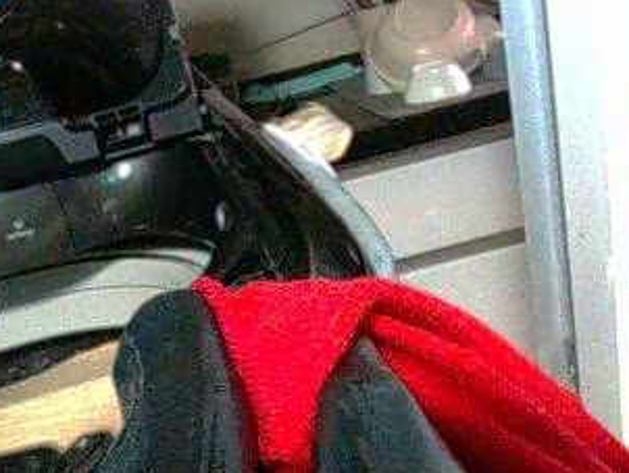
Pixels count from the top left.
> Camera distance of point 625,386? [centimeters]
40 cm
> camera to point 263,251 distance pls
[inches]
21 in
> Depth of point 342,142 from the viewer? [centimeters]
114 cm
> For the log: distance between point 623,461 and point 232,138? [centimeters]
59 cm
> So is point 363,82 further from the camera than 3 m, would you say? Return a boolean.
False
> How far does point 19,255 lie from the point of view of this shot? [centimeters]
79 cm
